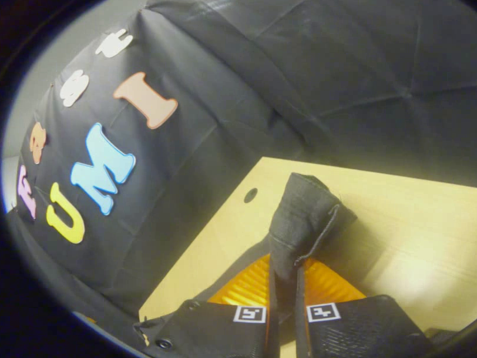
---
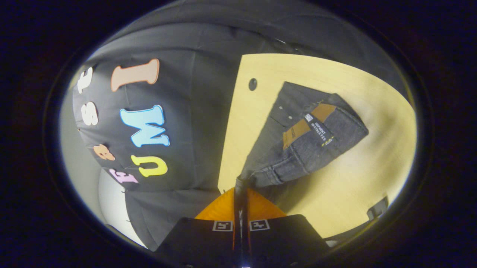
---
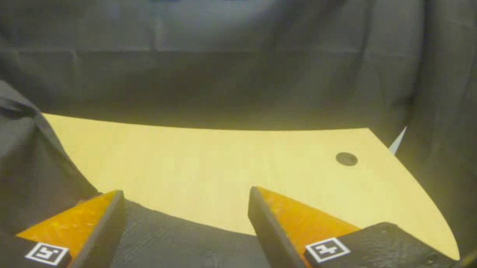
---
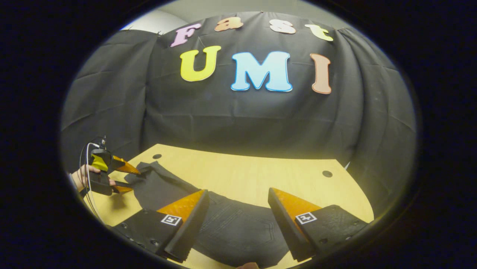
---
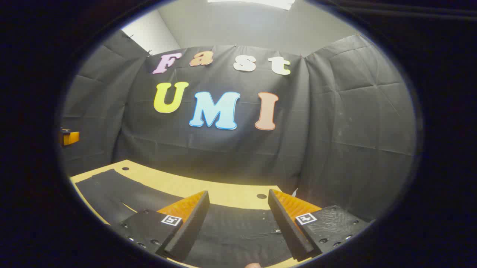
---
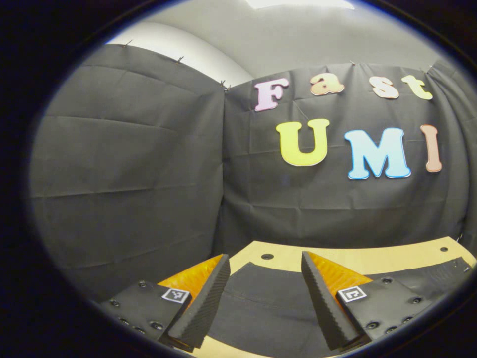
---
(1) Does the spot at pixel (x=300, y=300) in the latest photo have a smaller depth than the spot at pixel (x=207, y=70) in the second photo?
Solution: Yes.
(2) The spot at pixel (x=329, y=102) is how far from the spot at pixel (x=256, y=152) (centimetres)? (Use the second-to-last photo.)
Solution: 68.6 cm.
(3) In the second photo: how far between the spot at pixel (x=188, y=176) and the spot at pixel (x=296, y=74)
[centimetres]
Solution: 132.4 cm.
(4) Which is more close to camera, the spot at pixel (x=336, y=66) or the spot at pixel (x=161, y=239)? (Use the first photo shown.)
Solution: The spot at pixel (x=336, y=66).
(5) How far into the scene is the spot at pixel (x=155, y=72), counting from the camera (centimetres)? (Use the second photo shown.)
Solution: 40.8 cm.
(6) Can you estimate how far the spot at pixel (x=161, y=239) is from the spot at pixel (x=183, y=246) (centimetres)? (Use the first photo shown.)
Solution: 11.5 cm.
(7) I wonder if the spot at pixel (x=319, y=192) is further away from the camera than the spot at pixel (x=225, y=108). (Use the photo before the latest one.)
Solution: No.
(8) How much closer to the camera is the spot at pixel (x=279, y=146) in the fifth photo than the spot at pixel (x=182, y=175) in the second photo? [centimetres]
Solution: 24.5 cm.
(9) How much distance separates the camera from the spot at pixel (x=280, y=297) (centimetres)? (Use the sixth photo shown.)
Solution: 33.7 cm.
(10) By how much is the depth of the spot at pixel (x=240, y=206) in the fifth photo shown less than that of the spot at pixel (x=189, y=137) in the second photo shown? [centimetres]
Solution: 35.5 cm.
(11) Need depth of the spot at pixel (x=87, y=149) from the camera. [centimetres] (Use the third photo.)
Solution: 50.3 cm.
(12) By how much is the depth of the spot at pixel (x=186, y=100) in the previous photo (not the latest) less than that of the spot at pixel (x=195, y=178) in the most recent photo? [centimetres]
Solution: 34.0 cm.
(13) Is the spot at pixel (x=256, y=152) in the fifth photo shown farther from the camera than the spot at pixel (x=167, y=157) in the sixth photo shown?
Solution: No.
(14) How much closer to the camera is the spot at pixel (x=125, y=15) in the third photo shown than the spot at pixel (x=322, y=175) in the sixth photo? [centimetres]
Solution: 20.2 cm.
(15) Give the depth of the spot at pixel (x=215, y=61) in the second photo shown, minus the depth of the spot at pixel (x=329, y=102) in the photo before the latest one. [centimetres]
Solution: -9.4 cm.
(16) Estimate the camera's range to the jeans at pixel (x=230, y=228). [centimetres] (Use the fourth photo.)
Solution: 19.7 cm.
